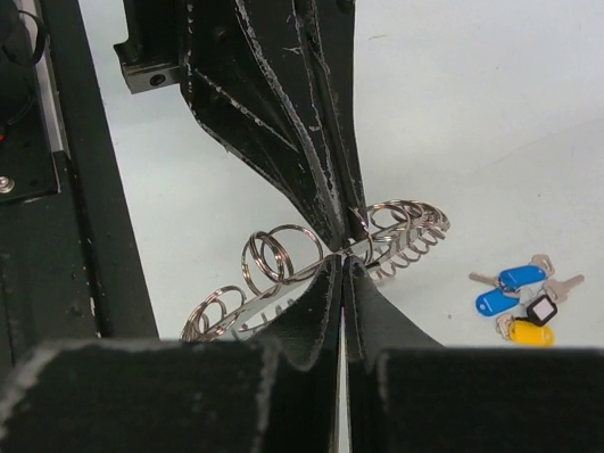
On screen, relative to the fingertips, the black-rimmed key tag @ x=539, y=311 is lower.
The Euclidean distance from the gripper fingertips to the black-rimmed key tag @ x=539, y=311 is 34.3 cm.
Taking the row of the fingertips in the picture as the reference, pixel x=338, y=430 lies below it.
